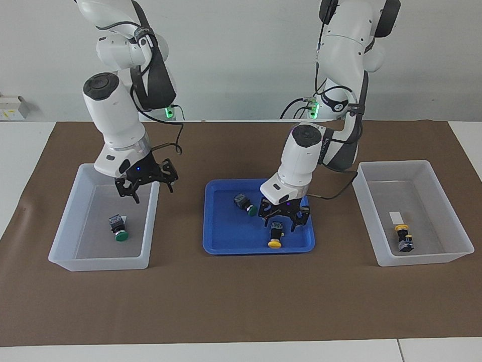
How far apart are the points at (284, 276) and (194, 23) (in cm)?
130.7
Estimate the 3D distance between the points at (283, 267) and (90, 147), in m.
0.826
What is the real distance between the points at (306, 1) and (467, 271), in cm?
132.3
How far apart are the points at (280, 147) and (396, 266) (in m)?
0.558
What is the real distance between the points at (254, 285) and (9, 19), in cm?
170.5
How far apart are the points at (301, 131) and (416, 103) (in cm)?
171.1
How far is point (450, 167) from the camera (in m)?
1.134
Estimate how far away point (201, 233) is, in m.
0.934
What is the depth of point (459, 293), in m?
0.865
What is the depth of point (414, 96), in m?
2.003
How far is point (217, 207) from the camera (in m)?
1.005
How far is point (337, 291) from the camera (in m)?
0.858
